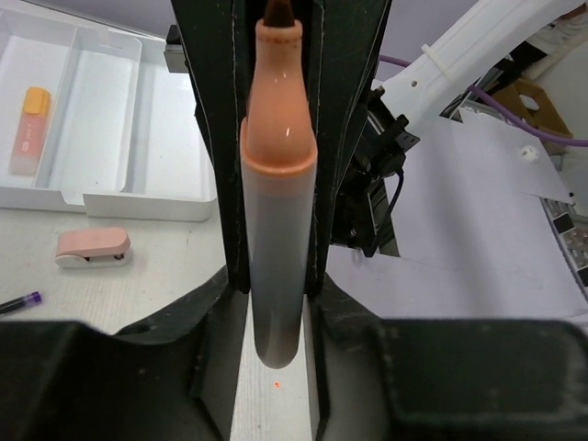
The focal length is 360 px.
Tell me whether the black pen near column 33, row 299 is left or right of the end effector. left
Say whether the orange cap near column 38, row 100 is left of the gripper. yes
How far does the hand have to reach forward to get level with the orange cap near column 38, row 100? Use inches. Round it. about 11 inches
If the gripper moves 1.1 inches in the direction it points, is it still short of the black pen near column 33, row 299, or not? yes
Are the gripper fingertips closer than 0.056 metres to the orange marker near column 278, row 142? no
